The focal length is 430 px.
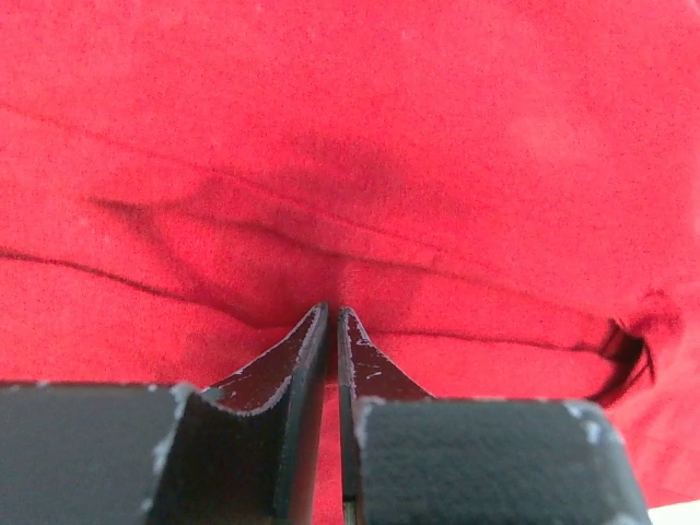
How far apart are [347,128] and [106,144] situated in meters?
0.091

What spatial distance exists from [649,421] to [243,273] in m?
0.227

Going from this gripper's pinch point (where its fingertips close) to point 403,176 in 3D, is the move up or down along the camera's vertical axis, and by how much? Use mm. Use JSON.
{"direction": "up", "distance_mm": 56}

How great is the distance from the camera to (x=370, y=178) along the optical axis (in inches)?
7.03

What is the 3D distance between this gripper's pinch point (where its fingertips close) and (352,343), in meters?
0.042

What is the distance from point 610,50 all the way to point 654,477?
22.2cm

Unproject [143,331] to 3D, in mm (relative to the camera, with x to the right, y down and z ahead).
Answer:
(-82, 27, 171)

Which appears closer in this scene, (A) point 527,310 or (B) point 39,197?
(B) point 39,197

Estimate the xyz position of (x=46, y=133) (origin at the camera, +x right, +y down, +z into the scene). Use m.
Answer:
(-0.111, -0.048, 0.156)

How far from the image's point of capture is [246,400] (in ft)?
0.235

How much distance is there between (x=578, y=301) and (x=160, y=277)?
0.670 ft

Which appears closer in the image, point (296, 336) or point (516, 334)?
point (296, 336)

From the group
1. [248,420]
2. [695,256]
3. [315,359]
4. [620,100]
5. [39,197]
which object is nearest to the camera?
[248,420]

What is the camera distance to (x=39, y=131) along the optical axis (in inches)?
6.09

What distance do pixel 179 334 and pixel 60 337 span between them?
1.84 inches

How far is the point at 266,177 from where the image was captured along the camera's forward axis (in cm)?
16.6

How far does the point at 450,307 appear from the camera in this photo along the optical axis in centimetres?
20.8

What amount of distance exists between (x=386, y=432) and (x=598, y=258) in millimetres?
233

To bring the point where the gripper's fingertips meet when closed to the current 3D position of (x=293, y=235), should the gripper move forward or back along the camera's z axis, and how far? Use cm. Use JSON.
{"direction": "forward", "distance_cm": 2.4}

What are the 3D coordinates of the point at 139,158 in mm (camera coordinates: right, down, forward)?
(-77, -39, 156)

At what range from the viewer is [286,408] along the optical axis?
0.210ft

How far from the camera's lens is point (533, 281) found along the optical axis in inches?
8.59

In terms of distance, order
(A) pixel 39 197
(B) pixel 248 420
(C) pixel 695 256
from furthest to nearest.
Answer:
(C) pixel 695 256
(A) pixel 39 197
(B) pixel 248 420

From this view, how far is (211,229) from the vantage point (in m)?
0.165

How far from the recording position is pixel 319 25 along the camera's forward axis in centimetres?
15.9

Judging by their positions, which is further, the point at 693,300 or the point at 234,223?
the point at 693,300

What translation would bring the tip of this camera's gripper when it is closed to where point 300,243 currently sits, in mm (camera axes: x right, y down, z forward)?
(-14, -27, 25)
